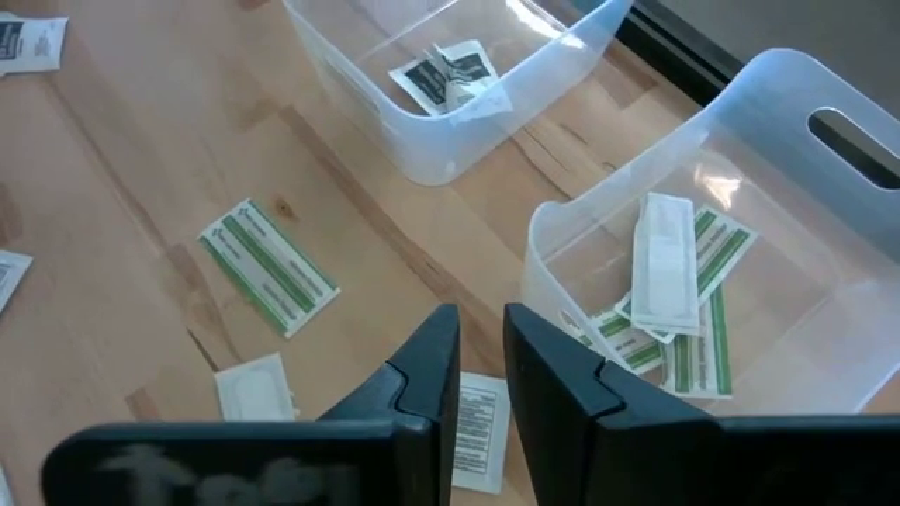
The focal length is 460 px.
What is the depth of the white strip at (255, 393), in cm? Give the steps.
Real span ≈ 3.6 cm
Endpoints: (220, 403), (287, 386)
Span in the image = √((287 - 220)² + (403 - 386)²) = 69 px
Depth = focal length × real span / span in the image = 460 × 3.6 / 69 = 24.0 cm
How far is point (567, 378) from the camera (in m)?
0.070
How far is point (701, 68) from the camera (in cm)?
31.6
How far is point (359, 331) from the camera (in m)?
0.258
